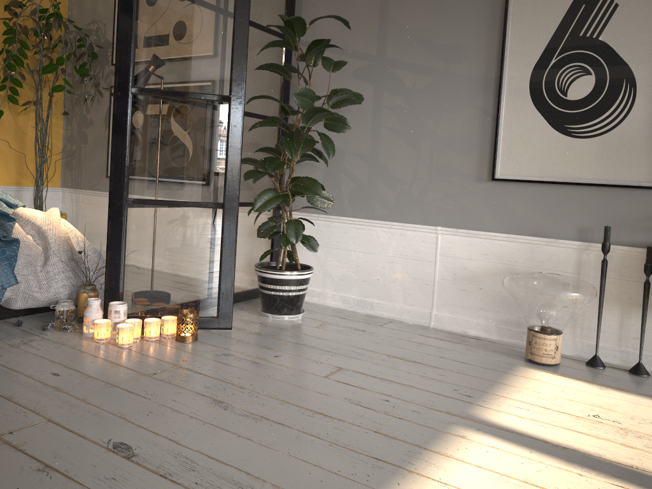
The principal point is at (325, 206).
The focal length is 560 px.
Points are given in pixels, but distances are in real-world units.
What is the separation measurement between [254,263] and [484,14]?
210 cm

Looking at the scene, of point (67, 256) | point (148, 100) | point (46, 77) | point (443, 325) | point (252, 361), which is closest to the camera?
point (252, 361)

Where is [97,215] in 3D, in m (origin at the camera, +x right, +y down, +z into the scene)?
(-2.07, 0.09, 5.12)

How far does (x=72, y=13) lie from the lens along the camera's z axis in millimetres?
5315

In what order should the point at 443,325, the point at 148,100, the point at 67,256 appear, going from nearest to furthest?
the point at 148,100
the point at 67,256
the point at 443,325

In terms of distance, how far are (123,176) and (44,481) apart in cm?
163

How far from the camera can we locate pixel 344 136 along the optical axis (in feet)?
12.1

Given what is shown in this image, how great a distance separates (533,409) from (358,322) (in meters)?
1.33

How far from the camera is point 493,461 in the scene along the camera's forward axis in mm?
1729

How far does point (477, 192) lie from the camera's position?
322cm

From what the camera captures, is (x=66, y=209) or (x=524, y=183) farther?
(x=66, y=209)

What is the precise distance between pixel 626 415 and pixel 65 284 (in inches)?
106

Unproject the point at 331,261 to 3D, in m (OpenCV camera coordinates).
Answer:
(0.04, 0.37, 3.75)

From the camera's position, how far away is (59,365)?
231cm

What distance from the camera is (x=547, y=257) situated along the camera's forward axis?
3.01 metres

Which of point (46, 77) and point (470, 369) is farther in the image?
point (46, 77)

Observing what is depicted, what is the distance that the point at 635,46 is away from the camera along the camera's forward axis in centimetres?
276

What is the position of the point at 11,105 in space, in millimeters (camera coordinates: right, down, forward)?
(-2768, -886, 4962)

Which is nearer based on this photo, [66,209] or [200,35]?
[200,35]

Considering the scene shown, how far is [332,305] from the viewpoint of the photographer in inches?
147

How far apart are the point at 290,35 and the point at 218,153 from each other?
0.81 metres

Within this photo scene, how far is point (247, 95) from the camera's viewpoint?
3.59 meters

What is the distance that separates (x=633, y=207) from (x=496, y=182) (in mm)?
687
